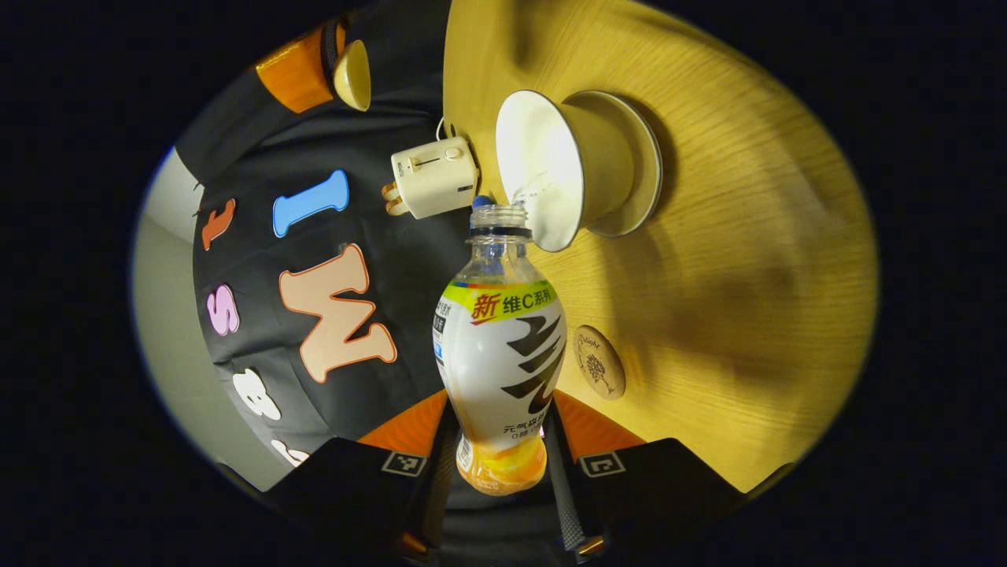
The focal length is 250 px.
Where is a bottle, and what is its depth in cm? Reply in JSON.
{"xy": [498, 317], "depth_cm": 8.6}
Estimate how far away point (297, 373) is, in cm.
54.1
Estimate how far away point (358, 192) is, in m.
0.60
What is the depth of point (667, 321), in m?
0.14
